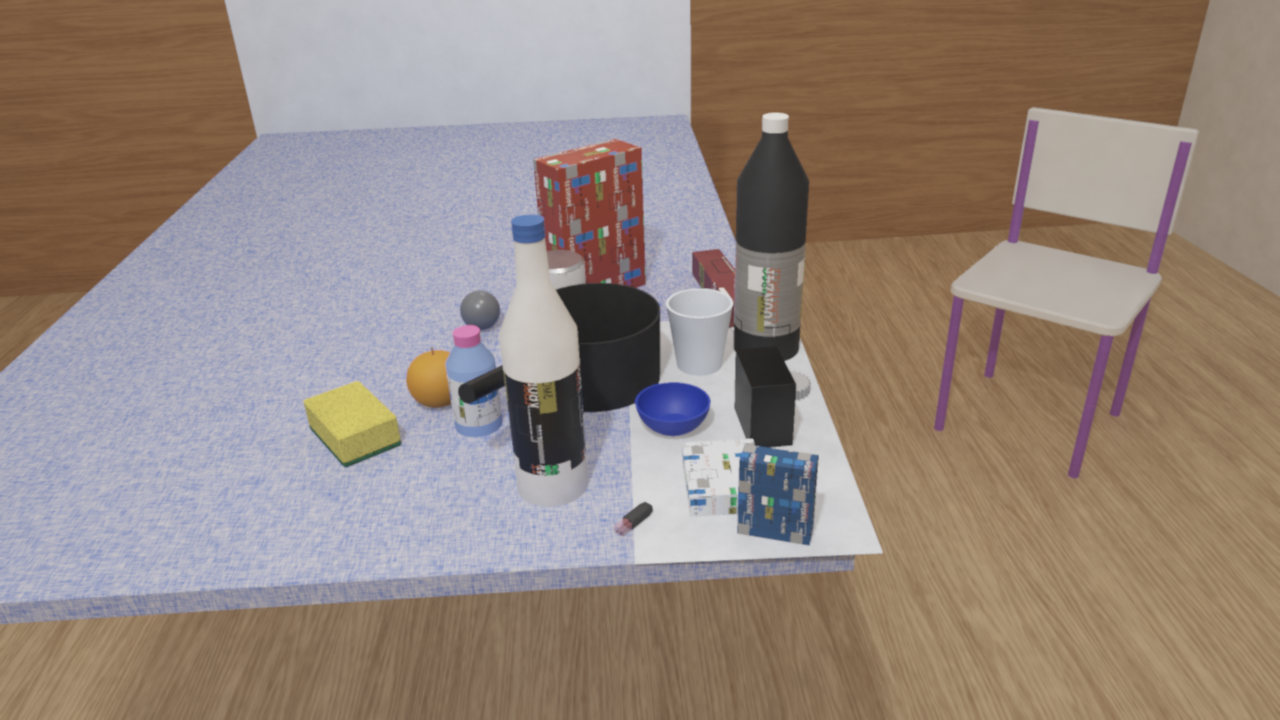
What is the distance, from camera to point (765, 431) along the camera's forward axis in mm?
1026

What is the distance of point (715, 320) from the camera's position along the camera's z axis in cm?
113.5

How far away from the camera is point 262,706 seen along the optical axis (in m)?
1.902

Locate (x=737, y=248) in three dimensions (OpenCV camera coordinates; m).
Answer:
(0.123, -0.140, 1.161)

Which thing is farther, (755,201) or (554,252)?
(554,252)

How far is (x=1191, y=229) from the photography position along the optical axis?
382.8cm

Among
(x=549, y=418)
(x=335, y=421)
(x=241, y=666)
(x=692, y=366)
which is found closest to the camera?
(x=549, y=418)

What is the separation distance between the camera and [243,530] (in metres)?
0.942

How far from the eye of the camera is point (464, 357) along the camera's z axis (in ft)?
3.394

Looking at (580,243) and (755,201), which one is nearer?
(755,201)

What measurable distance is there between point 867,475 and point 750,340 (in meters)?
1.446

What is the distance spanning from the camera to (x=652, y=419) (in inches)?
40.71

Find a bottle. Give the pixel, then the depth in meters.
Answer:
(542, 378), 0.884 meters

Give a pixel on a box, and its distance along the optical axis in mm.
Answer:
(764, 396), 1004 mm

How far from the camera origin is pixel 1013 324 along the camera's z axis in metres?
3.256

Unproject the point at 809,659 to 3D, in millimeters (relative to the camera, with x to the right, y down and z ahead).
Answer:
(361, 637, 1964)

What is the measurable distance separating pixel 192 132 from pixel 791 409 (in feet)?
10.603

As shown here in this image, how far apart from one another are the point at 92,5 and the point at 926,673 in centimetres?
342.9

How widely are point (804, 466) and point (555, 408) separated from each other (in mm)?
245
